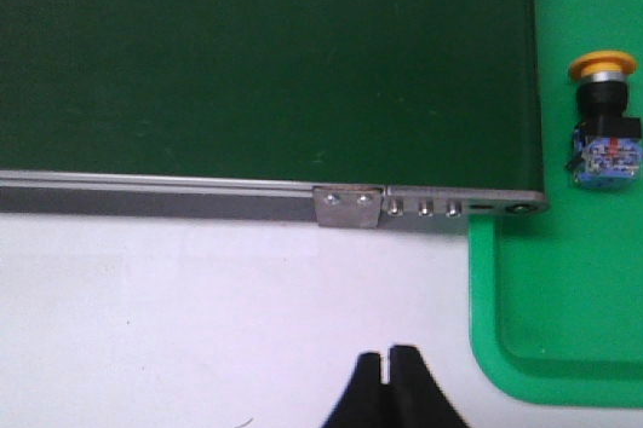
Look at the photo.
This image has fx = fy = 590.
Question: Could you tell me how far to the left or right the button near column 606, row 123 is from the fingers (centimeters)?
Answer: right 11.9 cm

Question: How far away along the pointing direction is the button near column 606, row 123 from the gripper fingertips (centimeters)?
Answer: 23.8 cm

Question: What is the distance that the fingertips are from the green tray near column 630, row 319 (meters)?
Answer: 0.259 m

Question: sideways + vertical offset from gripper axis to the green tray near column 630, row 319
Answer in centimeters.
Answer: right 13.4 cm and down 9.3 cm

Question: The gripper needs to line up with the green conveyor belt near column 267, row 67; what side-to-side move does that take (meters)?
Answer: left 0.061 m

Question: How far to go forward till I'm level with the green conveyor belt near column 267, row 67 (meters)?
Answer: 0.200 m

